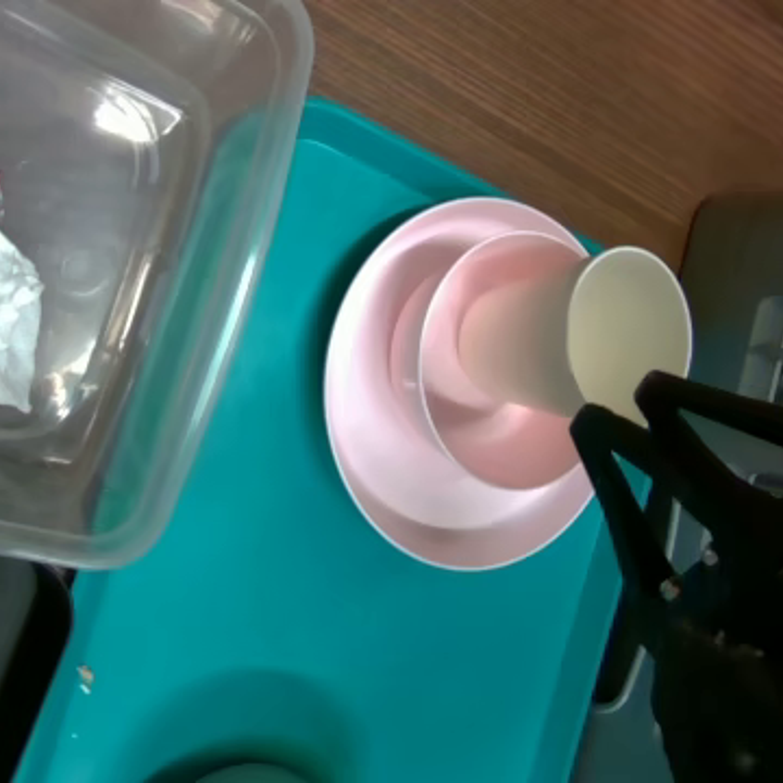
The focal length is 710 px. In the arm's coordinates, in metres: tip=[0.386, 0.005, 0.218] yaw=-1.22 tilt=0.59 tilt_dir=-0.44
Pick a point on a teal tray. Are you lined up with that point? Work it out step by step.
Teal tray: pixel (281, 644)
Where the gripper would land: (135, 484)
Offset right in the picture ≈ 0.087 m
Offset up in the picture ≈ -0.102 m
Picture right, in the arm's axes = (cos(yaw), sin(yaw)) = (cos(-1.22), sin(-1.22)) = (0.344, -0.939)
Picture up, in the arm's axes = (-sin(yaw), cos(yaw)) = (0.939, 0.344)
Move = offset right × picture right + offset up × picture up = 0.087 × (0.344, -0.939) + (-0.102) × (0.939, 0.344) = (-0.066, -0.117) m
Goal = tip + move = (0.386, 0.005) + (-0.066, -0.117) = (0.320, -0.112) m
Length of the move = √((-0.066)² + (-0.117)²) = 0.134 m
Lined up (within 0.02 m)? 0.134 ≥ 0.02, so no
